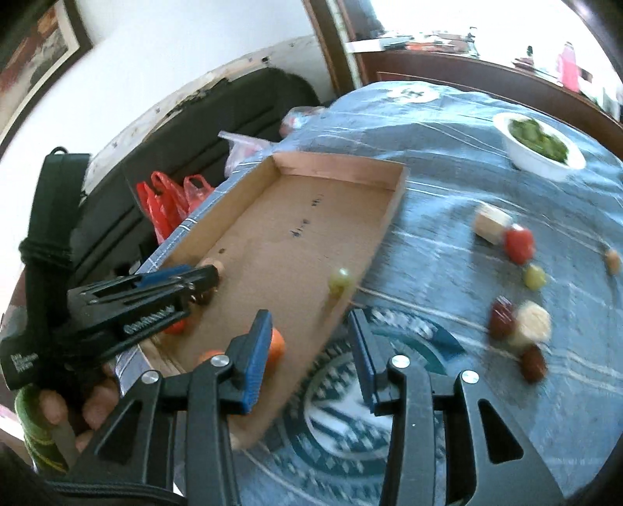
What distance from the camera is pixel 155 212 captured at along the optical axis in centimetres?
81.8

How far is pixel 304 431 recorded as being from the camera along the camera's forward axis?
0.445 ft

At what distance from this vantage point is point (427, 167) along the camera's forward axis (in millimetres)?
257

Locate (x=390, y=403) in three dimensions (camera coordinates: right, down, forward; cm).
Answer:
(2.6, 4.7, 6.3)

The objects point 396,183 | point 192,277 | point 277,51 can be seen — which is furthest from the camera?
point 277,51

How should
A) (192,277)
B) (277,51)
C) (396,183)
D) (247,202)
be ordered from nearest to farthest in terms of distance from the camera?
(192,277)
(396,183)
(247,202)
(277,51)

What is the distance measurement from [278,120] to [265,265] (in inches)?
40.69

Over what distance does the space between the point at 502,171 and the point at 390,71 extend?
87.2cm

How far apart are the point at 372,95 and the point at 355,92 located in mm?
57

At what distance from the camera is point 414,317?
6.54 inches

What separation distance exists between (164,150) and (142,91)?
16.95 inches

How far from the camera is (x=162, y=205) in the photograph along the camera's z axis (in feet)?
2.713

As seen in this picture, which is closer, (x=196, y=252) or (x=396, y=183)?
(x=396, y=183)

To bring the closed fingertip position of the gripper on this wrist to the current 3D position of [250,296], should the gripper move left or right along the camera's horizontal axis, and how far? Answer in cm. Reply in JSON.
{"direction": "left", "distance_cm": 5.6}

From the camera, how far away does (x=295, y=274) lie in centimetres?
22.0

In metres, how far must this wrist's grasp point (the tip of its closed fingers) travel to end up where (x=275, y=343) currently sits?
0.045

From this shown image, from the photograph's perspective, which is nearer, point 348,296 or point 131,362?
point 348,296

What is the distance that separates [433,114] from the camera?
13.80 inches

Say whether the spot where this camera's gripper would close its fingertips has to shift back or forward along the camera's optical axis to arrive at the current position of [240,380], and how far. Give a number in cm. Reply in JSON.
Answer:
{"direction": "back", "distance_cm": 6.0}

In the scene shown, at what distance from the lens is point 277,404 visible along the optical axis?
131mm

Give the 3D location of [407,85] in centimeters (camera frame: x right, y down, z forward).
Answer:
(24.4, -42.3, 44.4)

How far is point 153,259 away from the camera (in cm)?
28.8

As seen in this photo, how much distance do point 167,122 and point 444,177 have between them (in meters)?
1.197

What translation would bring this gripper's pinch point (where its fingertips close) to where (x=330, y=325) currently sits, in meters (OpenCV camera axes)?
(0.013, 0.007, 0.019)

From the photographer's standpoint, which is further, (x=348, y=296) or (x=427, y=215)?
(x=427, y=215)

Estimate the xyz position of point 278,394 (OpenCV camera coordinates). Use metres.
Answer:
(-0.022, 0.102, 0.157)

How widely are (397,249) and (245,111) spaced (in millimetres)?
1074
